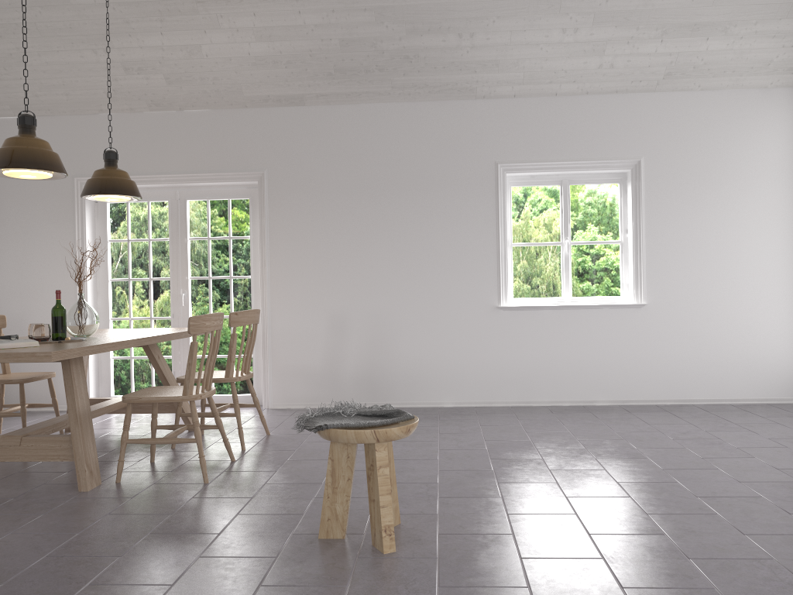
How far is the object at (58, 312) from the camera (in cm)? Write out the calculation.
Opposite edges: (59, 289), (58, 340)
Physical size ≈ 30.4 cm
Size in the image = √((59 − 58)² + (340 − 289)²) = 51 px
Focal length ≈ 690 px
Distance from the camera = focal length × physical size ÷ size in the image = 690 × 30.4 ÷ 51 = 411.3 cm
